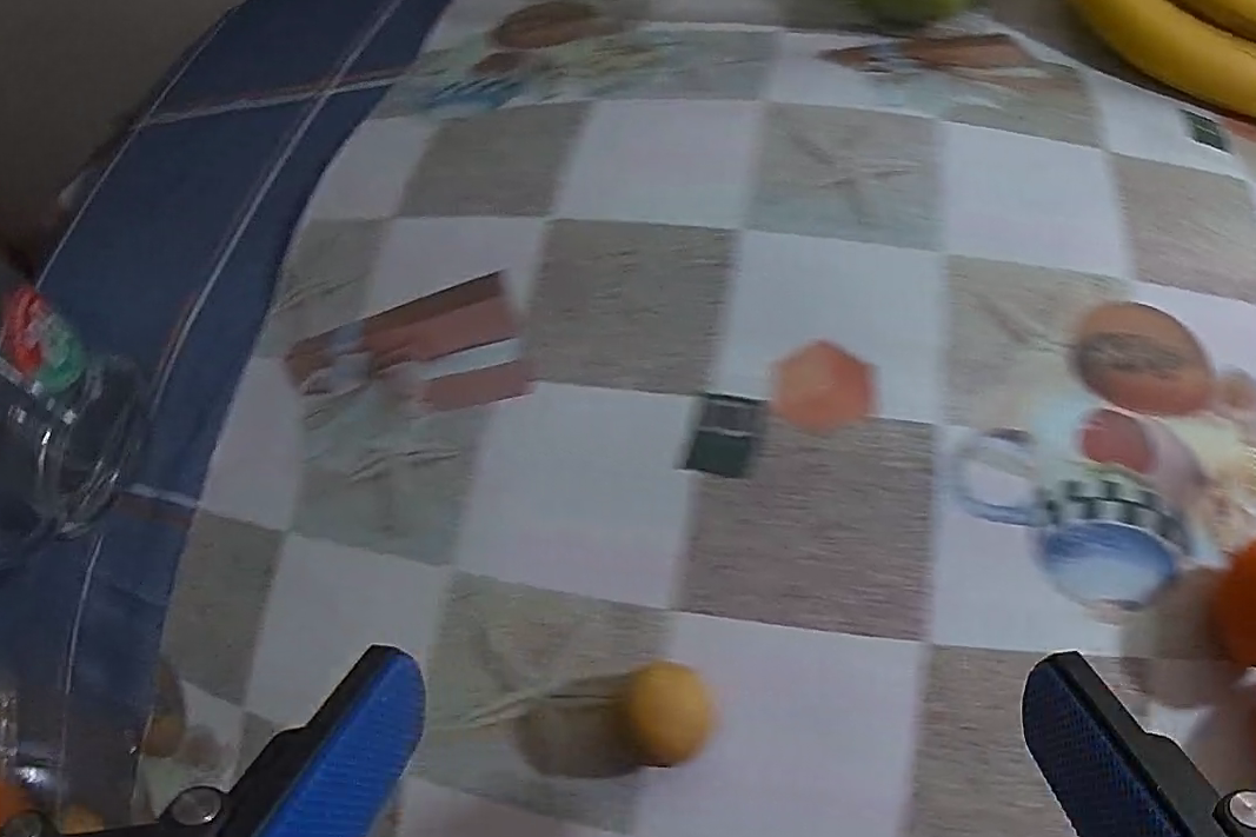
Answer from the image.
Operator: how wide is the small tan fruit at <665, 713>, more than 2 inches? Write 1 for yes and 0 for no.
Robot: 0
